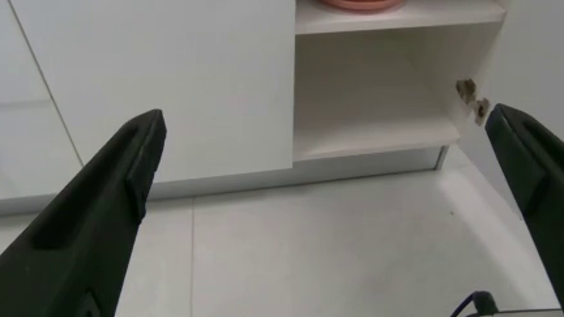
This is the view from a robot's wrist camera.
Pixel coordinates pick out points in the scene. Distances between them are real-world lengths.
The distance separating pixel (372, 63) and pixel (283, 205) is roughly 43.2 cm.
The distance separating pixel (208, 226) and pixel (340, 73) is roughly 47.9 cm.
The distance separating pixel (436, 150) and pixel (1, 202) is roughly 92.2 cm.
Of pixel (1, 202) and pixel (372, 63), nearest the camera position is pixel (1, 202).
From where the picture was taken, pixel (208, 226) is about 89.3 cm away.
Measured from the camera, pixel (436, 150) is 96.4 cm away.
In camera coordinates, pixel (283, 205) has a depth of 92.8 cm.
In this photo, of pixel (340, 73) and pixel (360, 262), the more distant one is pixel (340, 73).
